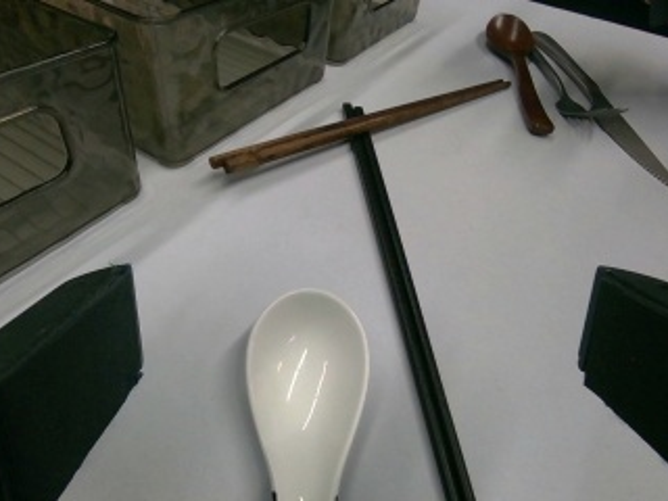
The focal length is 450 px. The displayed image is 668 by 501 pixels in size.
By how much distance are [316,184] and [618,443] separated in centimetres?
17.4

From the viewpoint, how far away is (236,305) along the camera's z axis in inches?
7.30

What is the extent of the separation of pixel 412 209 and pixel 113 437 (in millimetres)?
170

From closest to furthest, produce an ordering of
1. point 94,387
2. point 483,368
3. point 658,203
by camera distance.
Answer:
point 94,387 → point 483,368 → point 658,203

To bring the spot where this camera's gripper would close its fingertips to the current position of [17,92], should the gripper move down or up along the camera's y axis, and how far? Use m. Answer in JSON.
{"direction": "up", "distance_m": 0.060}

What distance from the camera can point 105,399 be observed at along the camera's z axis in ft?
0.242

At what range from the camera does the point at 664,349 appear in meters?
0.070

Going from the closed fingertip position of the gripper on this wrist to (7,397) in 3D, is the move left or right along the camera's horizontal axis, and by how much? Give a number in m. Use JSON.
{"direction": "left", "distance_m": 0.046}

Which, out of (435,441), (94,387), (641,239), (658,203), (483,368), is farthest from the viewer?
(658,203)

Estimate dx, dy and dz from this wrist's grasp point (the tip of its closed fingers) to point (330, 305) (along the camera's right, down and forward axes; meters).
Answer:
(-0.007, 0.013, 0.053)

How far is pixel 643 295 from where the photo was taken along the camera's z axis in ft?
0.244

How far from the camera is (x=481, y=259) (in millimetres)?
223

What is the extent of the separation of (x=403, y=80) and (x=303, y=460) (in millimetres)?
288

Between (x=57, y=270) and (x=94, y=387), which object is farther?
(x=57, y=270)

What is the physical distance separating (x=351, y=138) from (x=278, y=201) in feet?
0.232

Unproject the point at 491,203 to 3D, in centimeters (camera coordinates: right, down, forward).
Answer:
(8.7, -2.6, 25.4)

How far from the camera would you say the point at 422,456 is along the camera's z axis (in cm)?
15.5

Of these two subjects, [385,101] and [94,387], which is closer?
[94,387]

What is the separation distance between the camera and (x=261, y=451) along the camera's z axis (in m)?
0.148

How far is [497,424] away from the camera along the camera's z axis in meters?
0.166

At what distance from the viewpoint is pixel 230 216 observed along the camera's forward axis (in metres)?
0.220

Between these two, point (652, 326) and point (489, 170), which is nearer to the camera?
point (652, 326)

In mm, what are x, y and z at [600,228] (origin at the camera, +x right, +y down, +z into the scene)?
(146, -12, 252)

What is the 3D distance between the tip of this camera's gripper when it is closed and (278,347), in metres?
0.057

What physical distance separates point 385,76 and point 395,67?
18 mm

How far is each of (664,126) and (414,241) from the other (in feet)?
0.830

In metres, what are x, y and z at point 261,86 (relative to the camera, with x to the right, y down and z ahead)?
(-0.043, -0.097, 0.265)
